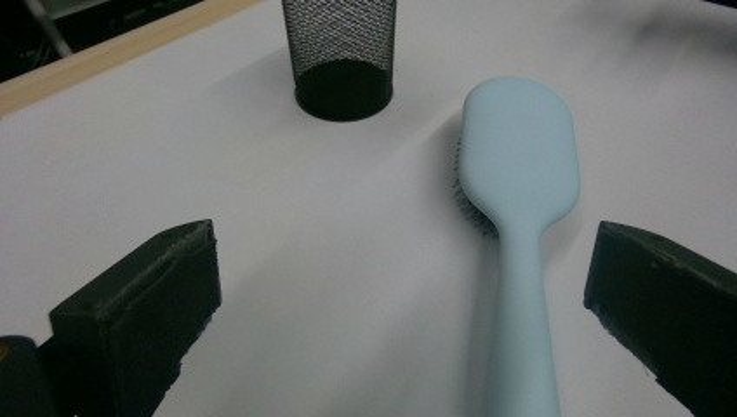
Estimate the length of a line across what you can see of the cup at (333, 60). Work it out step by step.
Physical span ≈ 7.5 cm
Opposite edges: (291, 60), (391, 60)
Span in pixels = 391 - 291 = 100 px
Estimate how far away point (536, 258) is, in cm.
19.6
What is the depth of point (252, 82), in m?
0.332
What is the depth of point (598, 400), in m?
0.180
